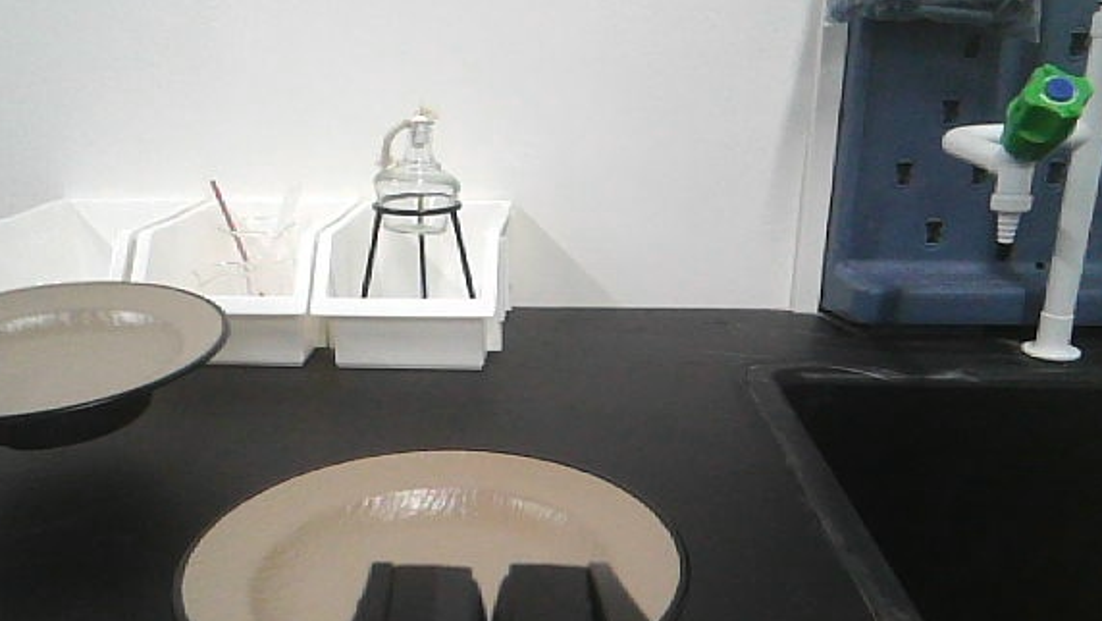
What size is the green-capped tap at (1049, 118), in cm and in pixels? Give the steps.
True span ≈ 4.1 cm
Endpoints: (1018, 94), (1071, 134)
Span in the image = √((1071 − 1018)² + (134 − 94)²) = 66 px
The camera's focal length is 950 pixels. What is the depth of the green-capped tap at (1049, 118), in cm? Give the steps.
Depth = focal length × true span ÷ span in the image = 950 × 4.1 ÷ 66 = 59.0 cm
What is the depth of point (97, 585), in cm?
49.8
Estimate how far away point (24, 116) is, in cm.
98.4
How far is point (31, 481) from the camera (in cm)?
61.7
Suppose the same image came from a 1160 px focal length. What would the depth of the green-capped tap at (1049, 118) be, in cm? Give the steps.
Depth = focal length × true span ÷ span in the image = 1160 × 4.1 ÷ 66 = 72.1 cm
